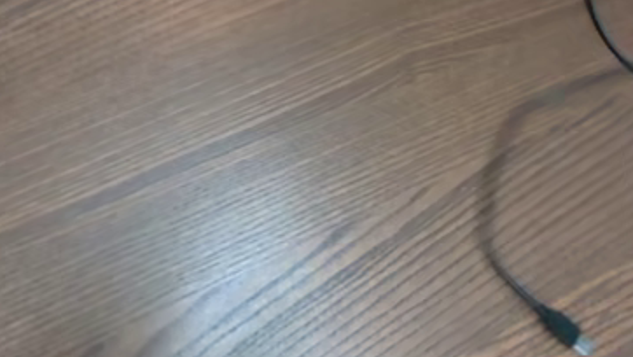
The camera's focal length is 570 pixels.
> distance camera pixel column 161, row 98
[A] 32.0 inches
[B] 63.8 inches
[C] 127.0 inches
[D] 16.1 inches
[D]
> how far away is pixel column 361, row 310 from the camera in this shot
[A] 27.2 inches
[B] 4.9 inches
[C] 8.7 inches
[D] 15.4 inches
[D]
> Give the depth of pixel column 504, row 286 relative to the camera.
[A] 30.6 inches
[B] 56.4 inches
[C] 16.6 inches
[C]
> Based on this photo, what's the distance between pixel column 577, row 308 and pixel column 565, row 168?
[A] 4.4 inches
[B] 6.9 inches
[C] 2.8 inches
[A]
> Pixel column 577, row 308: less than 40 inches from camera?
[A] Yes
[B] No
[A]
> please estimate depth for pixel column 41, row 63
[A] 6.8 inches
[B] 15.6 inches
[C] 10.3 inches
[B]
